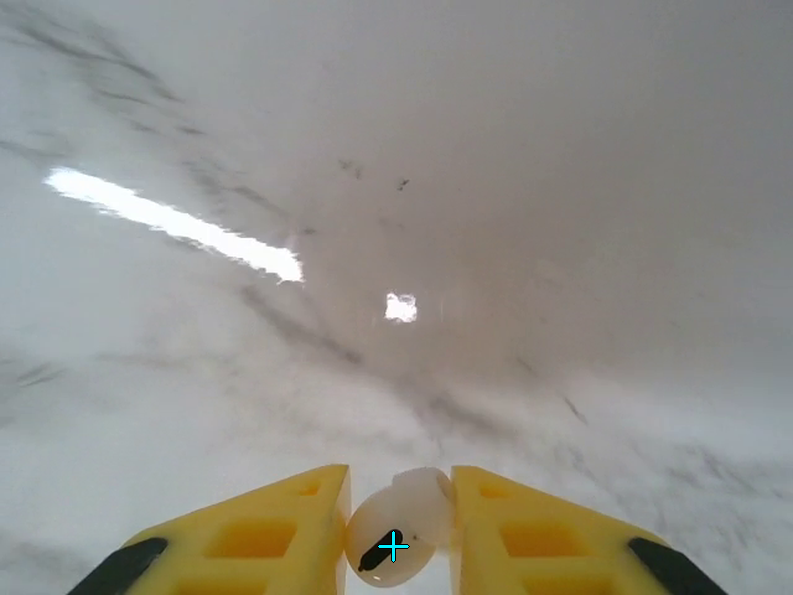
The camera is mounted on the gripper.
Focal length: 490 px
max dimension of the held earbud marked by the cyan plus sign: 0.9 in.
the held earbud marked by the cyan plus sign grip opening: 0.6 in.
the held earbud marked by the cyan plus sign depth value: 3.2 in.
